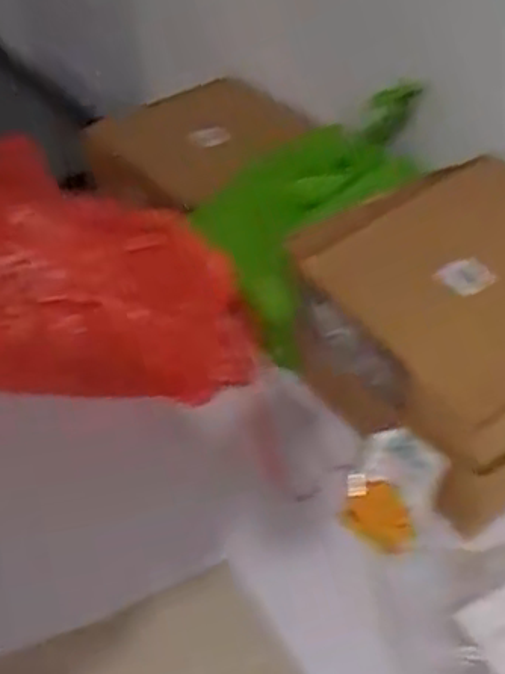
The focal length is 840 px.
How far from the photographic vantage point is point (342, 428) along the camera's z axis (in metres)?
0.834

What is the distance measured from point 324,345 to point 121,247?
0.239 m

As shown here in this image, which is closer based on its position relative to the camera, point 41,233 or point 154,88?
point 41,233

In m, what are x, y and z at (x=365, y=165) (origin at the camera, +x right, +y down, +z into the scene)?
(0.134, -0.204, 0.997)

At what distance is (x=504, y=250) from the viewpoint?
801 mm

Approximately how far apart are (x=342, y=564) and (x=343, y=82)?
0.549 metres

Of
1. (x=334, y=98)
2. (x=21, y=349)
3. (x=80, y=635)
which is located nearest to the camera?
(x=80, y=635)

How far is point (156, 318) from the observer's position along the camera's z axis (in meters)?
0.916

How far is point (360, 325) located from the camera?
2.728 feet

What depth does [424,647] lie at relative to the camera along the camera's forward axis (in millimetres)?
673

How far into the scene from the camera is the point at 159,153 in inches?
45.75

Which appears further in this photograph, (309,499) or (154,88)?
(154,88)

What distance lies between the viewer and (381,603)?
2.337 ft

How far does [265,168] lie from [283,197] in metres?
0.042

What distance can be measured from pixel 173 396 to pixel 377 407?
0.788 feet

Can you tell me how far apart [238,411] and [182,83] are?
432mm

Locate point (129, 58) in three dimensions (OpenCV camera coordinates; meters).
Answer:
(-0.145, -0.330, 0.997)

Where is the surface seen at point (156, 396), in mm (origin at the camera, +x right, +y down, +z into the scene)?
(-104, 64, 916)

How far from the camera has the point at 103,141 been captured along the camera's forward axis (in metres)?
1.155

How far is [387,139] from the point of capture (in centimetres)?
100.1

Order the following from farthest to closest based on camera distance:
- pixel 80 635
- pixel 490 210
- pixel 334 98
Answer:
pixel 334 98 > pixel 490 210 > pixel 80 635

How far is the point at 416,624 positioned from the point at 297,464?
8.22 inches

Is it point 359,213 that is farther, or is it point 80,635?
point 359,213
